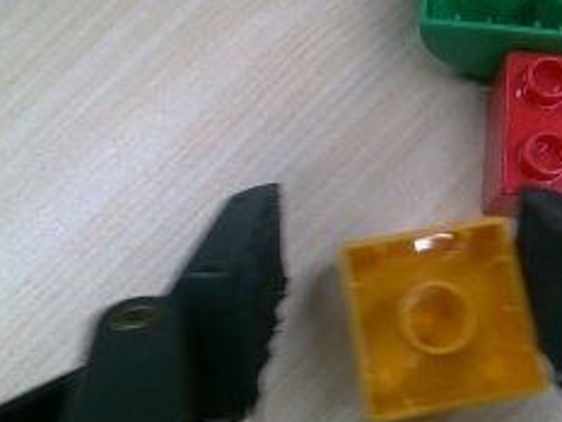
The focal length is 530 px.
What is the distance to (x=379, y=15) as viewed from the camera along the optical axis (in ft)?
0.435

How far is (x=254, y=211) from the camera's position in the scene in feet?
0.295

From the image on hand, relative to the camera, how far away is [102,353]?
0.211 ft

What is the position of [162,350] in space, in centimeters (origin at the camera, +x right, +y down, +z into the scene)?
(-1.4, 1.6, 6.4)

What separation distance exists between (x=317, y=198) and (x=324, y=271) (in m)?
0.017

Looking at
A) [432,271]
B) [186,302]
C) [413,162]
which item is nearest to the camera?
[186,302]

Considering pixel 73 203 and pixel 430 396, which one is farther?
pixel 73 203

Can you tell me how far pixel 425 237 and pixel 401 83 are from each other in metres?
0.048

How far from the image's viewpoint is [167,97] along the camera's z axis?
137 millimetres

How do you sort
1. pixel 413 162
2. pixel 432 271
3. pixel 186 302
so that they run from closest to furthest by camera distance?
pixel 186 302 → pixel 432 271 → pixel 413 162

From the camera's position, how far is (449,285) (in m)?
0.094

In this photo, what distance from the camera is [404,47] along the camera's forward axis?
0.424ft

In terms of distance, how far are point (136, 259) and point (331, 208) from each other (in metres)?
0.047

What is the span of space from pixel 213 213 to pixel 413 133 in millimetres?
52

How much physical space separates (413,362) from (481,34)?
0.068 meters

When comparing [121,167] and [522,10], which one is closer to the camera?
[522,10]

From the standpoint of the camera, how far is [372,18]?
0.133 m

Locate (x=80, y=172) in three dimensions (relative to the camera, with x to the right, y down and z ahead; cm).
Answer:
(-4.8, -1.0, 13.6)

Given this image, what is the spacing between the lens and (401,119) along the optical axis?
4.92 inches

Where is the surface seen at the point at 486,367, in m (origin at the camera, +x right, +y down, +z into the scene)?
(0.035, 0.027, 0.085)

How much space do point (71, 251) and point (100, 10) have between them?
0.065 meters

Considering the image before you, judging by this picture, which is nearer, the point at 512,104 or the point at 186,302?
the point at 186,302

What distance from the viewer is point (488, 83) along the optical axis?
0.405 feet
